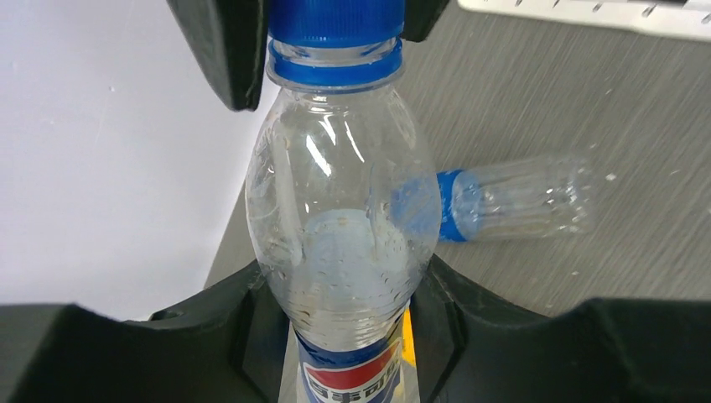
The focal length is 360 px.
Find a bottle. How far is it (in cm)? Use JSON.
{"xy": [344, 241], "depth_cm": 8.6}
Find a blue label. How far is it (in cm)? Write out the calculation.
Location: (351, 375)
Edges: (301, 368), (401, 360)
Span in the image = √((401 - 301)² + (368 - 360)²) = 100 px
Actual span ≈ 3.6 cm
Depth = focal length × actual span / span in the image = 360 × 3.6 / 100 = 13.0 cm
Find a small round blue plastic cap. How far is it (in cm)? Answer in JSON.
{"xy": [309, 23], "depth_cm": 6.6}
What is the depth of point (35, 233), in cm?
54.5
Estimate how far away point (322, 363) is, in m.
0.12
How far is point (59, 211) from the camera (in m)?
0.55
